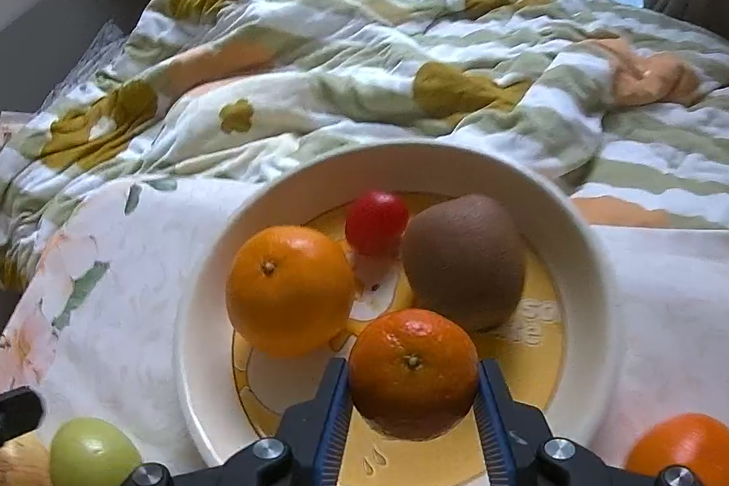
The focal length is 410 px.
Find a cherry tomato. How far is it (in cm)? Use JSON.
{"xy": [377, 223], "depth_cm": 20.2}
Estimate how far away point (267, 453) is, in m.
0.071
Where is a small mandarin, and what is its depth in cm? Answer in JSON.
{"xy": [413, 370], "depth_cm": 9.9}
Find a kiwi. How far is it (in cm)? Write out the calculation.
Location: (466, 260)
Opposite edges: (443, 201), (491, 329)
Size in the image = √((491 - 443)² + (329 - 201)²) = 137 px
Physical size ≈ 5.8 cm
Depth = focal length × physical size / size in the image = 410 × 5.8 / 137 = 17.4 cm
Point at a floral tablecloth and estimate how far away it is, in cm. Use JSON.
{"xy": [709, 320], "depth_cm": 17.6}
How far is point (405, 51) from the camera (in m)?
0.625
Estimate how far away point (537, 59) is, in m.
0.623
